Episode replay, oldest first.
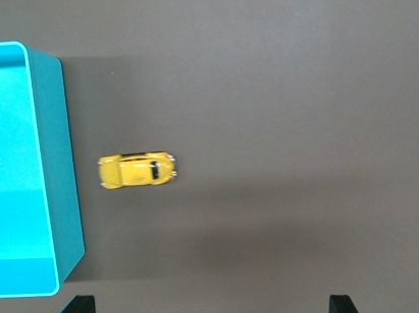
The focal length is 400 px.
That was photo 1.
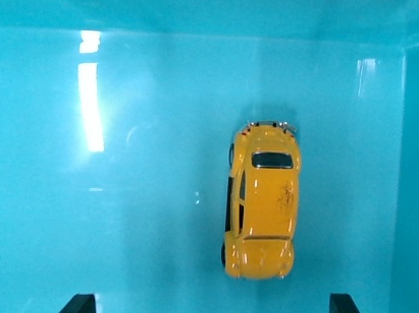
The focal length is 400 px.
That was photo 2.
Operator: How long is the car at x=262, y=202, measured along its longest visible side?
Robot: About 9.9 centimeters.
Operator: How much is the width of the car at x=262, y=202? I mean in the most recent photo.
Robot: About 4.6 centimeters.
